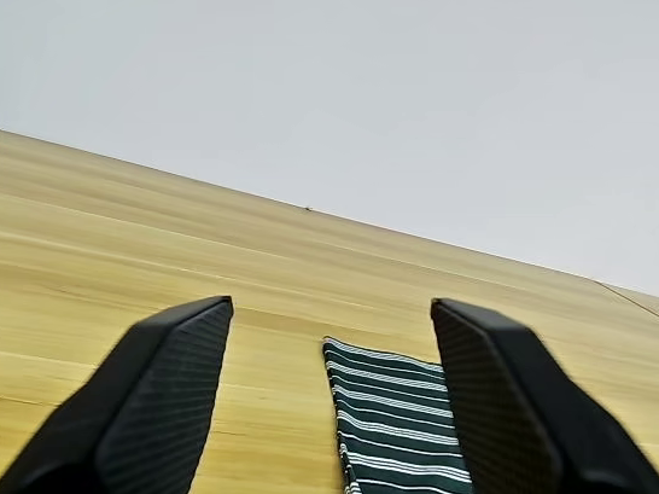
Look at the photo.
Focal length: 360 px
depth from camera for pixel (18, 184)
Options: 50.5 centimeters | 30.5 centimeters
50.5 centimeters
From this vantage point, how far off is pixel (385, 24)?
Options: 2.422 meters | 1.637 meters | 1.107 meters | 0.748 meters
0.748 meters
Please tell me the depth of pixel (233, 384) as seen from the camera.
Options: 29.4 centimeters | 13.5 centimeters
29.4 centimeters
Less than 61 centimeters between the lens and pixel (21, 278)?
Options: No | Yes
Yes
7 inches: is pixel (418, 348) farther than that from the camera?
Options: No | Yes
Yes
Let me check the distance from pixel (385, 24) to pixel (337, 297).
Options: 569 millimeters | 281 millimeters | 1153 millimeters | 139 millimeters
569 millimeters
